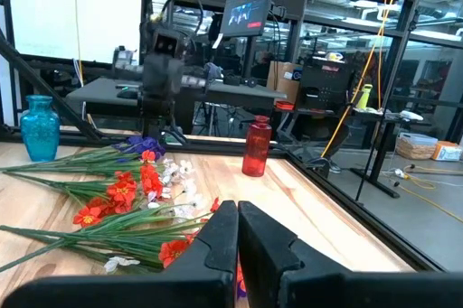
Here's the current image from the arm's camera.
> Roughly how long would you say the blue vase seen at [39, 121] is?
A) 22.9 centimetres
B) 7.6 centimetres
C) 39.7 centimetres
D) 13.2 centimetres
D
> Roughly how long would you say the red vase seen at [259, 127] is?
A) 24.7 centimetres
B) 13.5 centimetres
B
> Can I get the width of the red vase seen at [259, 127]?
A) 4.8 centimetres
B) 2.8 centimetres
A
